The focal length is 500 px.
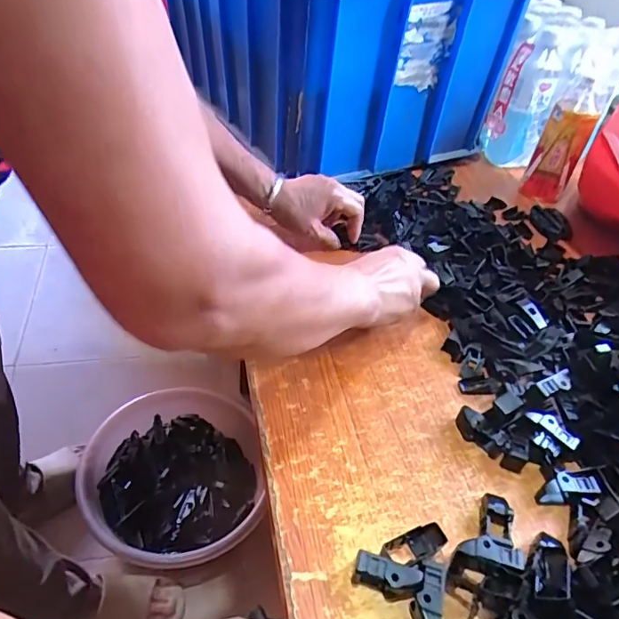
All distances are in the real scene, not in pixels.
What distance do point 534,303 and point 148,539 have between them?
0.765 meters

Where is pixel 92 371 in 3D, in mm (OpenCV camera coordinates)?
(-532, 151, 1207)

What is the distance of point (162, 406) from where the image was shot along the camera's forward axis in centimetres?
103.6

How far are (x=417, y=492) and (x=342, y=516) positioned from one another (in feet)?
0.234

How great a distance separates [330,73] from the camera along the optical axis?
2.068ft

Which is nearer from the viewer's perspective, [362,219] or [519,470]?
[519,470]

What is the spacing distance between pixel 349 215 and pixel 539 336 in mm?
261

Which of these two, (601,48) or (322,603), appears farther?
(601,48)

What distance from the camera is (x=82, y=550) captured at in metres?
0.897

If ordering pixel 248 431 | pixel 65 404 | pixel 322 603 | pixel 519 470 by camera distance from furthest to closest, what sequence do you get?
pixel 65 404, pixel 248 431, pixel 519 470, pixel 322 603

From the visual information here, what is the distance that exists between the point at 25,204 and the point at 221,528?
1.071 meters

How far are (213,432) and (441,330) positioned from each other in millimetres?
627

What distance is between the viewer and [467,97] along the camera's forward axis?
0.796 m

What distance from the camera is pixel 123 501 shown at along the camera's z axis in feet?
3.010

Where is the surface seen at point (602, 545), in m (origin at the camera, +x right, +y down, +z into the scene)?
(0.227, 0.183, 0.394)

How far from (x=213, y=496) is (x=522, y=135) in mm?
842

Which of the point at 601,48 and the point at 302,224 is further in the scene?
the point at 601,48

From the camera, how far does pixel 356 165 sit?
0.766 m

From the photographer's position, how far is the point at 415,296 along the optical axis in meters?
0.510

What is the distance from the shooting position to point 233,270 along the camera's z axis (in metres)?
0.261

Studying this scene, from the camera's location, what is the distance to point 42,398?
1164 millimetres

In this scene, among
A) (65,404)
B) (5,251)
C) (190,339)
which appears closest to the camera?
(190,339)

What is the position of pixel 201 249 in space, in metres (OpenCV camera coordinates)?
(-0.051, -0.028, 0.238)
